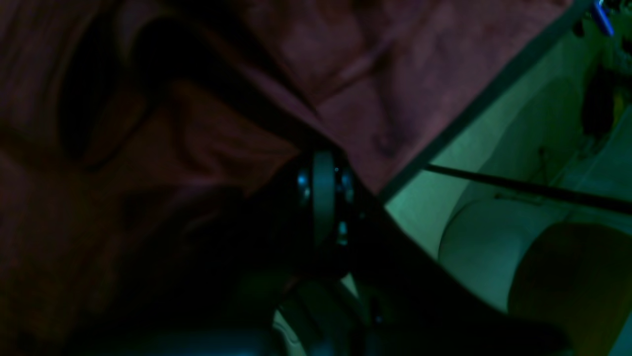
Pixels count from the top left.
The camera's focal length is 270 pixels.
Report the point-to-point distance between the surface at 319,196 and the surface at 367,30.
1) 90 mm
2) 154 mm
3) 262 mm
1

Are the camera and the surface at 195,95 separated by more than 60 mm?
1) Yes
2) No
1

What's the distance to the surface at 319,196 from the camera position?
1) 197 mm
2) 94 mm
2

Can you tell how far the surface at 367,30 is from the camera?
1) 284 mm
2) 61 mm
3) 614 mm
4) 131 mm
4

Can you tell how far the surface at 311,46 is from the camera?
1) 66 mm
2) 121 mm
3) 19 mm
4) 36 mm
2

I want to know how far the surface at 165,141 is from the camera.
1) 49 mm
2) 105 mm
2

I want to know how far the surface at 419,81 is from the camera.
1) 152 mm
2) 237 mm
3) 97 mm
1

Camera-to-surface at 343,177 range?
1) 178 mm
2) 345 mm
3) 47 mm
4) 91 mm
4

